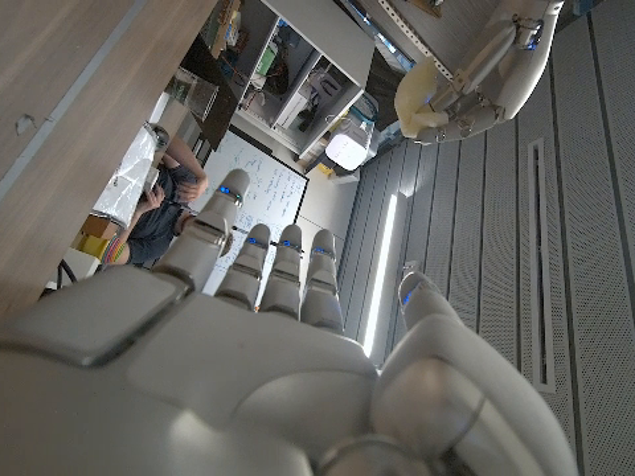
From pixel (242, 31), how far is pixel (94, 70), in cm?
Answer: 234.1 centimeters
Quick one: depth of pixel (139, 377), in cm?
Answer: 5.4 centimeters
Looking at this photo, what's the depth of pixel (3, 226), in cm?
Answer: 28.8 centimeters
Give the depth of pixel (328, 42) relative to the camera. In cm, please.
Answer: 184.5 centimeters
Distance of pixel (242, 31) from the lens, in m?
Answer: 2.261 meters
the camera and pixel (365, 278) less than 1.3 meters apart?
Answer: no
